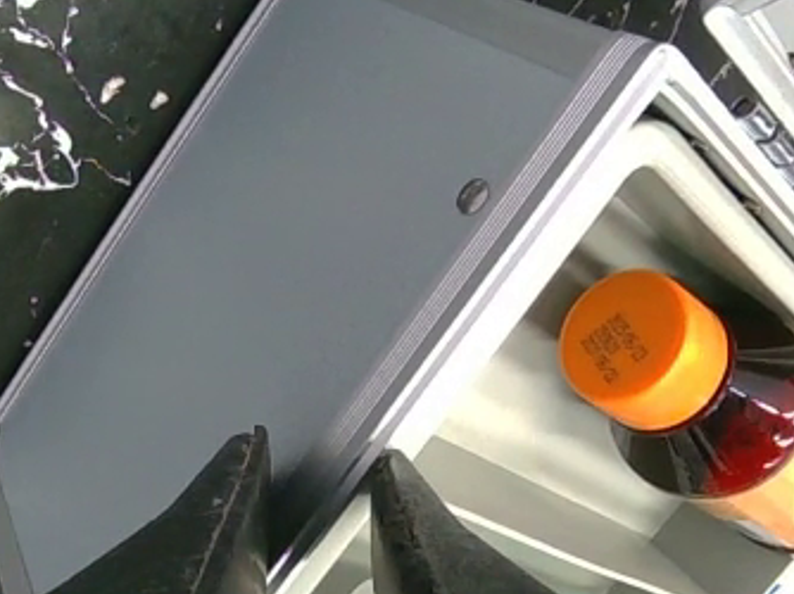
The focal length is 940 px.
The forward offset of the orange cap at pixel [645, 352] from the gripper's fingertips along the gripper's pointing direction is 29 millimeters.
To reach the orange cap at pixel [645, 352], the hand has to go right.
